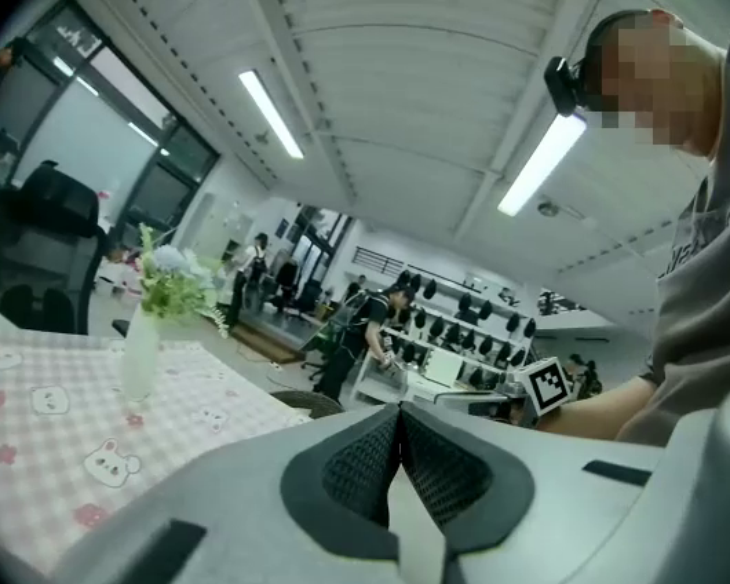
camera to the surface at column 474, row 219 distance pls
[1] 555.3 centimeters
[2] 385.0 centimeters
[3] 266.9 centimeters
[3] 266.9 centimeters
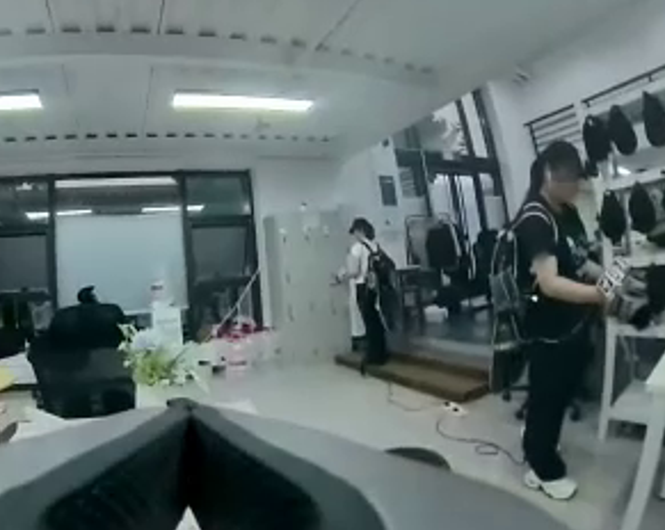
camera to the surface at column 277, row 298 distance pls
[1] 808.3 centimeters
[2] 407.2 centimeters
[2] 407.2 centimeters
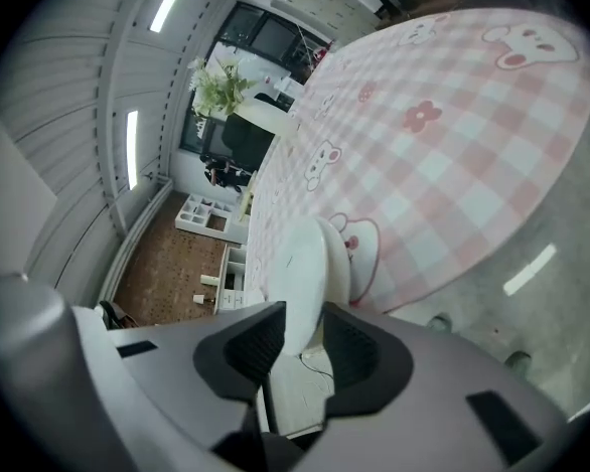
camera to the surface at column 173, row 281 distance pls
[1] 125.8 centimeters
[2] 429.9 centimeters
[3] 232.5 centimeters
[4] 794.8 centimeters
[3] 232.5 centimeters
